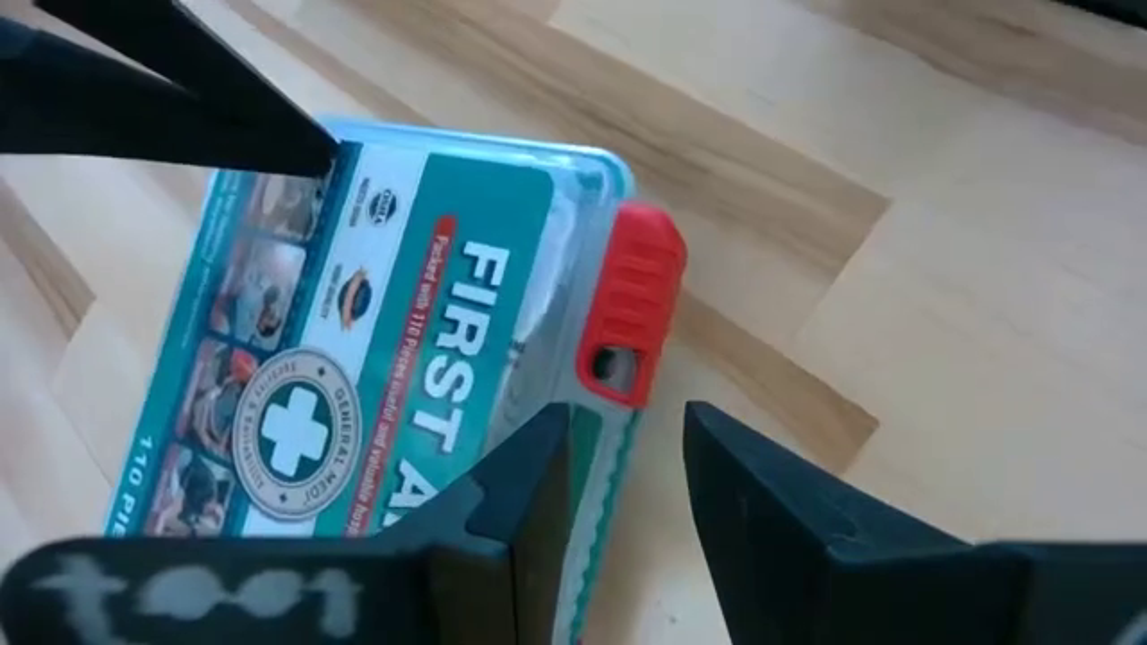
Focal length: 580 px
Looking at the picture, what's the actual width of the red latch at [631, 294] in mm?
16 mm
What is the true length of the red latch at [631, 294], not its size in pixels?
a. 38 mm b. 25 mm
a. 38 mm
